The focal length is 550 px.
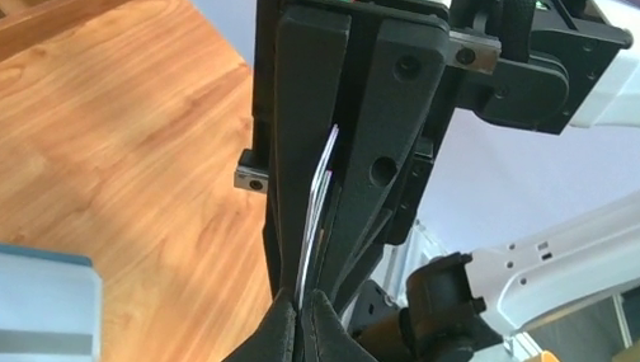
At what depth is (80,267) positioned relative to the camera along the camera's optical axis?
356 mm

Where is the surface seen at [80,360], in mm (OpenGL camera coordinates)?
(-148, -110, -325)

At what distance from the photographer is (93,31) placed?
0.525 m

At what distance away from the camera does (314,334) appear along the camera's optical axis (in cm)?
10.5

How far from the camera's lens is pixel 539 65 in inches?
10.00

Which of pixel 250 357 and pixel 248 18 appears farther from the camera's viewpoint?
pixel 248 18

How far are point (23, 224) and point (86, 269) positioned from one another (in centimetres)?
5.6

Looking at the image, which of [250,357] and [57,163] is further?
[57,163]

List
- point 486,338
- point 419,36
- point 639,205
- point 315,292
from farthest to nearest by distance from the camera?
point 486,338
point 639,205
point 419,36
point 315,292

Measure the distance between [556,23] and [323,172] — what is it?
0.150 m

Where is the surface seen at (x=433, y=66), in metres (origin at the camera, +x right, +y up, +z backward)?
(0.034, 0.034, -0.168)

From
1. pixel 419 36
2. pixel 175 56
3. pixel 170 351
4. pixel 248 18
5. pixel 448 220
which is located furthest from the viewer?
pixel 448 220

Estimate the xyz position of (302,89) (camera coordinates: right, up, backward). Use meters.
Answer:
(-0.006, 0.028, -0.175)

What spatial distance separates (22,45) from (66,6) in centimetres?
4.9

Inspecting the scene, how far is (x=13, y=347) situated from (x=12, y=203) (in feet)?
0.362

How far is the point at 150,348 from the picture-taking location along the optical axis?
381mm

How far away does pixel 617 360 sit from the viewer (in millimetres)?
3910

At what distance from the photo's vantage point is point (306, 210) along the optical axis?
0.182 meters

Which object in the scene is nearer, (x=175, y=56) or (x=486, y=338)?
(x=486, y=338)

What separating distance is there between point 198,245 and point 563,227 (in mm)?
306

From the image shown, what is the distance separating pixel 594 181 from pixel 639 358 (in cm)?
389.8

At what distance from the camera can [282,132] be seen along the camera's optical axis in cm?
17.9

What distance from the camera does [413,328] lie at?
19.30 inches
